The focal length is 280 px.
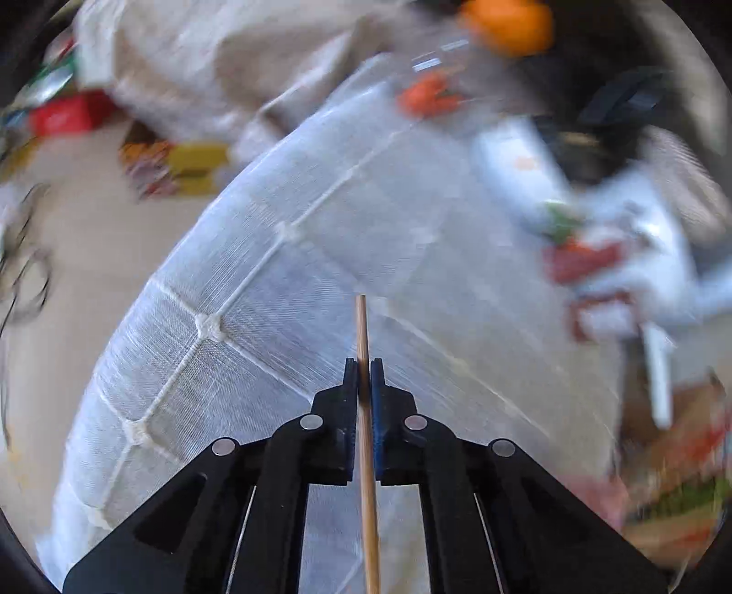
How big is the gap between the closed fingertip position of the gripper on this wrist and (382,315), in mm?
48

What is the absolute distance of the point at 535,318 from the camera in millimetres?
247

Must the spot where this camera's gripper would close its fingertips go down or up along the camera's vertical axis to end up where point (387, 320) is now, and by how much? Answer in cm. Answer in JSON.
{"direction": "up", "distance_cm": 2.2}

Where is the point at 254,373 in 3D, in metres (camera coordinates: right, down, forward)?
(-0.056, 0.038, 0.130)

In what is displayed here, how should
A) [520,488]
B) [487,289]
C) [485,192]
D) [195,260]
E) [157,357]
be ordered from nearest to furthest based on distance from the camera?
[520,488] < [157,357] < [195,260] < [487,289] < [485,192]

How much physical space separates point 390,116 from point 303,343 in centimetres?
23.4

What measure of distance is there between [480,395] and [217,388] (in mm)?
173

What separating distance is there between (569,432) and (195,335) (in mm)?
365

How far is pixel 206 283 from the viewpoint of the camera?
13.1 centimetres

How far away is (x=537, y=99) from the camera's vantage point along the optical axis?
29.5 cm

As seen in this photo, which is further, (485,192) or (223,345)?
(485,192)

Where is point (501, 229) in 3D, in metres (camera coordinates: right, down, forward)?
(0.139, -0.071, 0.259)

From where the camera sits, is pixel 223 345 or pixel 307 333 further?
pixel 307 333

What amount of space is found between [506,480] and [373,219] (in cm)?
17.2

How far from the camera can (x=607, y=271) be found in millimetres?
237

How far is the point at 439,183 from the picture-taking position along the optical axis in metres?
0.235

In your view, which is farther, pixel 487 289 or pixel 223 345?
pixel 487 289

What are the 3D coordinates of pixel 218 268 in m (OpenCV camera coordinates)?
(-0.079, -0.016, 0.136)

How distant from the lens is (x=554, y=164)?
223 millimetres

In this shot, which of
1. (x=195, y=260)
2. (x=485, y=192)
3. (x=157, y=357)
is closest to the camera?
(x=157, y=357)

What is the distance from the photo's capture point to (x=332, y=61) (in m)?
0.257

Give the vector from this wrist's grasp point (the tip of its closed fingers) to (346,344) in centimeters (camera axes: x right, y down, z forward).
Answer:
(-1.0, -0.9, 2.5)

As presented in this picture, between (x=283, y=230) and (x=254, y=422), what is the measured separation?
10.8cm

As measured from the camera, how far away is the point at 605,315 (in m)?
0.232

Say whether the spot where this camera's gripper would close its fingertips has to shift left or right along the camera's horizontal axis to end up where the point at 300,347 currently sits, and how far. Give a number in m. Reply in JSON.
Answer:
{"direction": "left", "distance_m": 0.034}

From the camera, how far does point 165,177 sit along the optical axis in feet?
1.191

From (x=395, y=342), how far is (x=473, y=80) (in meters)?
0.362
